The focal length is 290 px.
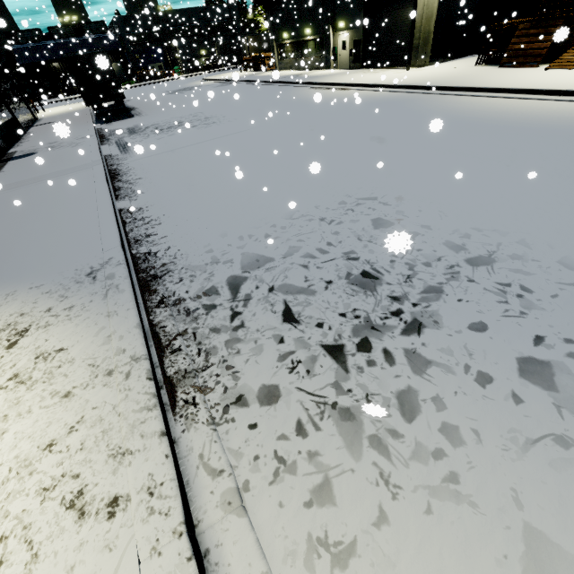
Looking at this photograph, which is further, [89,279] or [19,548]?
[89,279]

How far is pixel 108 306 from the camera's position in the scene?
13.7 ft

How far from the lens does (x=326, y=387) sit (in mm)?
3100

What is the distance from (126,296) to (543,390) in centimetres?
518

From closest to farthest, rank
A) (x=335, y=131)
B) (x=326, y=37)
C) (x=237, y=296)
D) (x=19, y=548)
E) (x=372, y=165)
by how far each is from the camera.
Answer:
(x=19, y=548), (x=237, y=296), (x=372, y=165), (x=335, y=131), (x=326, y=37)

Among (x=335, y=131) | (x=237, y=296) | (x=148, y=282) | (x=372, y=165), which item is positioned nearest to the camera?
(x=237, y=296)

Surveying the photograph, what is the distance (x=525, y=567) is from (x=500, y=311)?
8.22 ft

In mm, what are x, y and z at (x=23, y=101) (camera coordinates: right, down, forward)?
(-23374, -16445, 25484)

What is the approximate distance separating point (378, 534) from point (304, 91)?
2410cm

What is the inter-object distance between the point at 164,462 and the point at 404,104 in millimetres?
15758

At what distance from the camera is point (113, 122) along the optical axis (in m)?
20.8

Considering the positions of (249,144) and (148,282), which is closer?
(148,282)

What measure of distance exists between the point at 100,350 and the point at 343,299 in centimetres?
324

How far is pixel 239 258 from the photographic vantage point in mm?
5207

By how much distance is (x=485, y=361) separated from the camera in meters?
3.08

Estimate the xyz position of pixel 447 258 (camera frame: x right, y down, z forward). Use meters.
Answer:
(2.50, -0.44, 4.45)

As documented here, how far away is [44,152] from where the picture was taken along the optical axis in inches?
558

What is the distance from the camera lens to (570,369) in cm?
291

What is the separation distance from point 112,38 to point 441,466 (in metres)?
14.4

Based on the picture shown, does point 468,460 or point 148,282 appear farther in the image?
point 148,282

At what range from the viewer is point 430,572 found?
1974 mm

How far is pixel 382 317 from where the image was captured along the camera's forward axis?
3.74m

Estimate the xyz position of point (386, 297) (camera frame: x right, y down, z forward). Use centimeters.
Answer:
(138, 14, 399)
